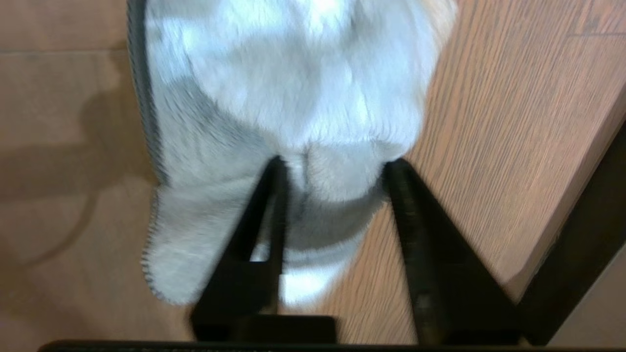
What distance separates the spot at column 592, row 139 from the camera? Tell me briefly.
It's about 32.5 cm away.
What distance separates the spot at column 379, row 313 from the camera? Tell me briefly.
It's about 39.3 cm away.
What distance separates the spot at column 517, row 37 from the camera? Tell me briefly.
It's about 24.4 cm away.
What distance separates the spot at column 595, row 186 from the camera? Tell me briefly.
It's about 35.1 cm away.
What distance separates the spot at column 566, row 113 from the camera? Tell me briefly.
It's about 29.9 cm away.
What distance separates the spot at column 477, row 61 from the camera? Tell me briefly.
It's about 24.4 cm away.
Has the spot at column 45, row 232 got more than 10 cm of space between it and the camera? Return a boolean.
True
